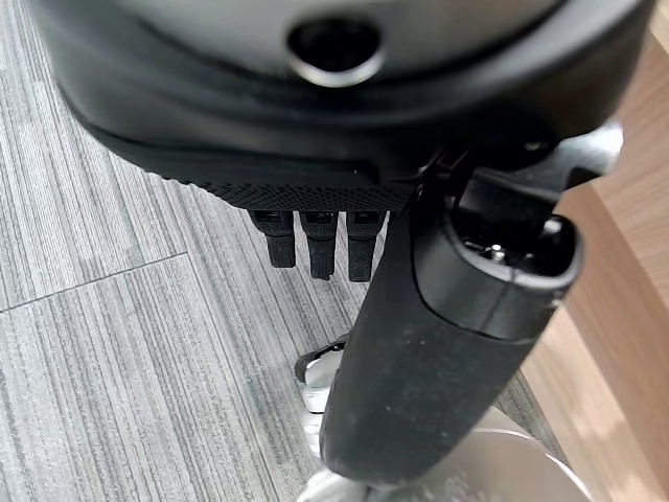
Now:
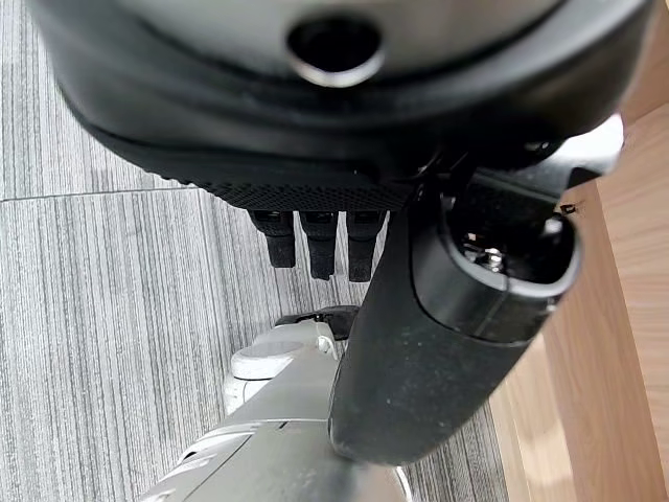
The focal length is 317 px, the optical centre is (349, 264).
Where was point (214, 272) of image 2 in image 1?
[222, 329]
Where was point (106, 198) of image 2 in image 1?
[99, 285]
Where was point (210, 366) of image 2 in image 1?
[239, 427]
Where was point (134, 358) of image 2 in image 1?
[159, 439]
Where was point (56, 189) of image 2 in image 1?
[49, 289]
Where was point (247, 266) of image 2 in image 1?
[252, 315]
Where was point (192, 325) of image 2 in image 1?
[212, 389]
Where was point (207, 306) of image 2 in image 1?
[222, 366]
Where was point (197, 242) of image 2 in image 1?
[197, 304]
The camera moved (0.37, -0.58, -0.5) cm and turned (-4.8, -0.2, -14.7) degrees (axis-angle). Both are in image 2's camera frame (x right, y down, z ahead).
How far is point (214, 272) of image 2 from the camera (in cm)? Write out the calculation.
In image 1: (222, 329)
Lens distortion: small
With the camera's turn undone = (222, 329) rotated by (4.8, 0.2, 14.7) degrees = (216, 268)
Shift in y = 268 - 272 = -4 px, too small to triangulate
Depth ≈ 56.2 cm
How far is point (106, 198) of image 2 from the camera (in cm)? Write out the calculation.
In image 1: (99, 285)
Lens distortion: small
With the camera's turn undone = (99, 285) rotated by (4.8, 0.2, 14.7) degrees = (105, 194)
Shift in y = 194 - 198 = -4 px, too small to triangulate
Depth ≈ 54.4 cm
